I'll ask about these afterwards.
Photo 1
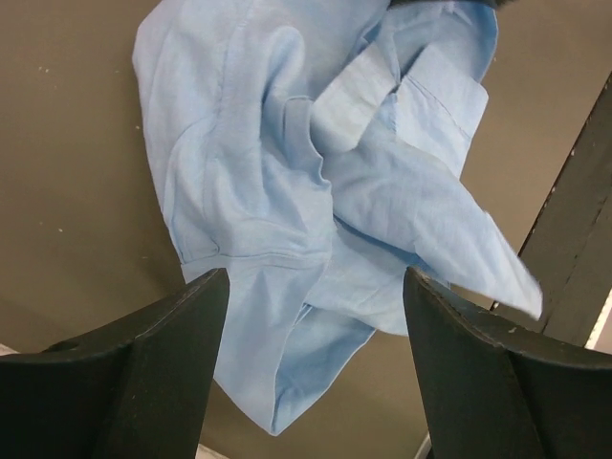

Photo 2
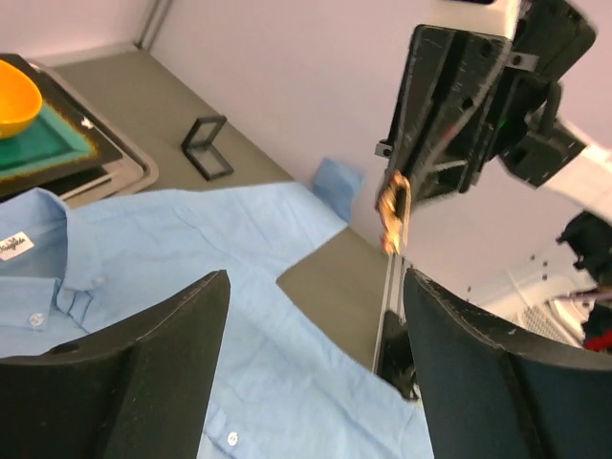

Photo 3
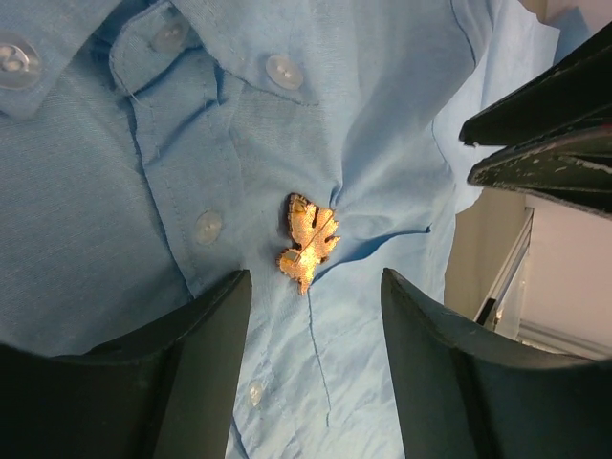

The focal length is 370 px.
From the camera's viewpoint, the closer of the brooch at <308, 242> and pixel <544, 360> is pixel <544, 360>.
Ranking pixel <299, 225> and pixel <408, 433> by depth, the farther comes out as pixel <299, 225>.
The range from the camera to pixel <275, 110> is 137 mm.
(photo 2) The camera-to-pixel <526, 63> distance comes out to 230 mm.
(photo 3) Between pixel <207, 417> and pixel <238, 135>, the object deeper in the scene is pixel <238, 135>.
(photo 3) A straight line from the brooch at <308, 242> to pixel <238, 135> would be 62 mm long.
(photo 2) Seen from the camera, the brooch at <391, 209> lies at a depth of 215 mm.
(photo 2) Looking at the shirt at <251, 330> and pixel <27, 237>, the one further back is the shirt at <251, 330>.
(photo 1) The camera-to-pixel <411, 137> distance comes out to 367 mm.
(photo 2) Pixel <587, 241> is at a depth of 477 mm.
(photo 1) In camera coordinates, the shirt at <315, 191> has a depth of 253 mm.
